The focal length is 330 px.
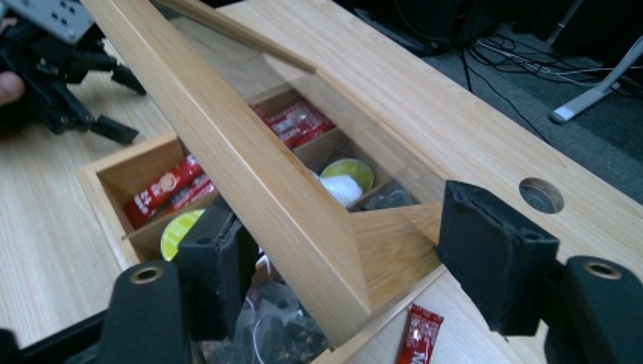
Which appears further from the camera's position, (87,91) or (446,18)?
(446,18)

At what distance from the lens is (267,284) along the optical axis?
0.748 feet

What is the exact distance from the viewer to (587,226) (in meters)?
0.349

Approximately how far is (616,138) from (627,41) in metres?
0.570

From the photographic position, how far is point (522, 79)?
161.7 centimetres

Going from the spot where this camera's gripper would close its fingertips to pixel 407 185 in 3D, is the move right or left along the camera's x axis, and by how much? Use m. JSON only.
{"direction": "right", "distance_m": 0.061}

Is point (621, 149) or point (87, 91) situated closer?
point (87, 91)

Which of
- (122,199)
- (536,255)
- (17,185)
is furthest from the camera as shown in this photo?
(17,185)

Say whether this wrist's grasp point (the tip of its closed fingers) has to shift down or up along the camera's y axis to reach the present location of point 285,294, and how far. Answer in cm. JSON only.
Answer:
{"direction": "down", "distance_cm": 7.0}

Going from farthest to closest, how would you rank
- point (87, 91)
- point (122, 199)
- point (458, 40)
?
point (458, 40)
point (87, 91)
point (122, 199)

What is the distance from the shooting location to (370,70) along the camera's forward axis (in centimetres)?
48.3

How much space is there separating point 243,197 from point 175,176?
238mm

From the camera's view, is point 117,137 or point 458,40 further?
point 458,40

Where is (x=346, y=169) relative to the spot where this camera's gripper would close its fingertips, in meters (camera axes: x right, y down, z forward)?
(0.014, -0.018, 0.182)

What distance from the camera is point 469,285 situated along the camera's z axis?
83mm

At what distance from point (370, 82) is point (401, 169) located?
0.223 m

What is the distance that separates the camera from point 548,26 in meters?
1.793

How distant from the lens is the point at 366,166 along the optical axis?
0.995 ft

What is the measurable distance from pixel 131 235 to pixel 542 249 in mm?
235

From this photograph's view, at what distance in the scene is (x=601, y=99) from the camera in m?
1.536

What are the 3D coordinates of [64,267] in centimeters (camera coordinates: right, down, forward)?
(-22.0, 7.4, 28.0)

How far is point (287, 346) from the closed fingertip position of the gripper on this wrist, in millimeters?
136

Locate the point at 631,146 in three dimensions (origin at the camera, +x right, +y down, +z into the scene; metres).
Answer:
(1.318, -0.151, 1.390)

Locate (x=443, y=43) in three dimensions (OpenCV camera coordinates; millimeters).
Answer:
(600, -679, 1607)

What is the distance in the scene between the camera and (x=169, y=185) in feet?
0.931

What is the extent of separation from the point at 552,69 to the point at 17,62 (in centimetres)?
206.8

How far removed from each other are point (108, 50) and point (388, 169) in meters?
0.431
